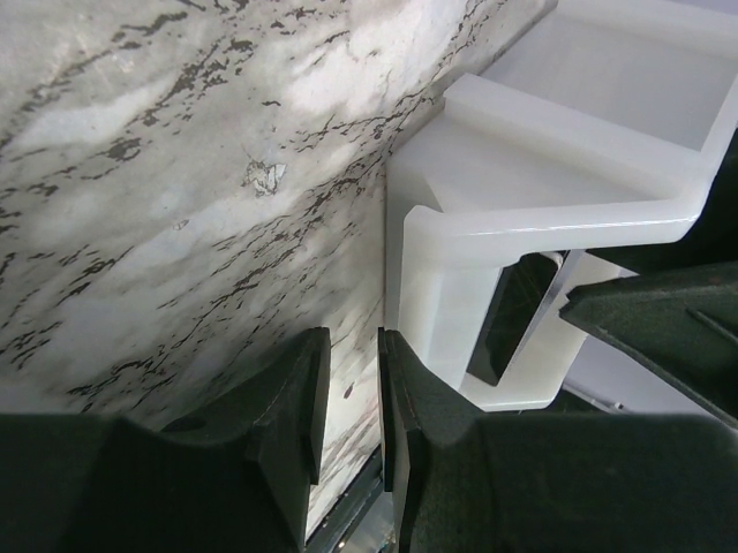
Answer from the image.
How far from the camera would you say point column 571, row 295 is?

13.8 cm

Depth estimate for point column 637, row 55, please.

16.3 cm

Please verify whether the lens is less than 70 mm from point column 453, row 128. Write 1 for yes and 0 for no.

0

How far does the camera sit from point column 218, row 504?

5.5 cm

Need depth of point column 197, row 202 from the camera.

8.2 cm

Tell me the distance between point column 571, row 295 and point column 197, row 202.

11.0 cm

